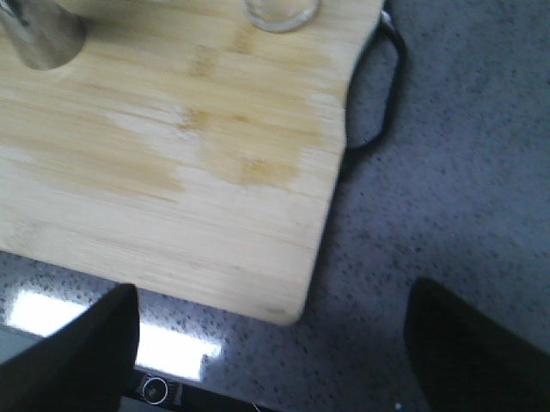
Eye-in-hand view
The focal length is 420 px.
Query: I want to know how far the surface at (403, 191) is from the camera. Give it in centimetres.
Result: 23
Query: Any idea how far the surface at (15, 31) is from the surface at (225, 244), in centimetres?
Result: 16
Query: Find the distance between the surface at (403, 191) and the surface at (316, 210). Give it in centimetres.
Result: 5
